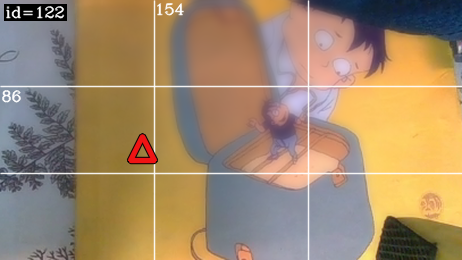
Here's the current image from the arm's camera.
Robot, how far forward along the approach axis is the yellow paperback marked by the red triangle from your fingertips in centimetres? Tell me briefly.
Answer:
Approximately 4.5 centimetres.
